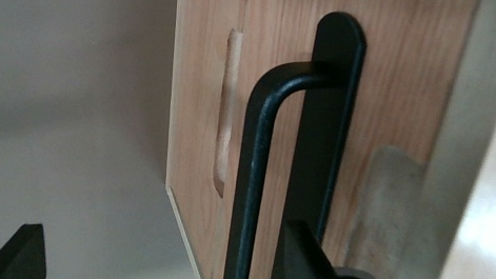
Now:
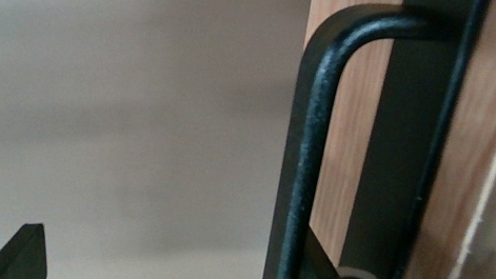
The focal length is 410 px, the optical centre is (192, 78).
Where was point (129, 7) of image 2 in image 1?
out of view
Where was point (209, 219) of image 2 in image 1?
out of view
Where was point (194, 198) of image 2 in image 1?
out of view
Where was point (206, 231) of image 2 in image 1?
out of view
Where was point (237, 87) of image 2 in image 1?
out of view
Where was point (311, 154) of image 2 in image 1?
on the gripper
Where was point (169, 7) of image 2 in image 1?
out of view
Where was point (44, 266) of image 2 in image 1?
on the gripper
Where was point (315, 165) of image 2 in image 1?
on the gripper
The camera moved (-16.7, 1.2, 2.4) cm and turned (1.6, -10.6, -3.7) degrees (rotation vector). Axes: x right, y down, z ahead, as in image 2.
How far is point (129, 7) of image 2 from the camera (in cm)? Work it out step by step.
Same point in image 1: out of view, so can't triangulate
Depth by eye: about 35.5 cm
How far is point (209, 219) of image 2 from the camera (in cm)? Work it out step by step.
Same point in image 1: out of view, so can't triangulate
Depth by eye: about 43.7 cm
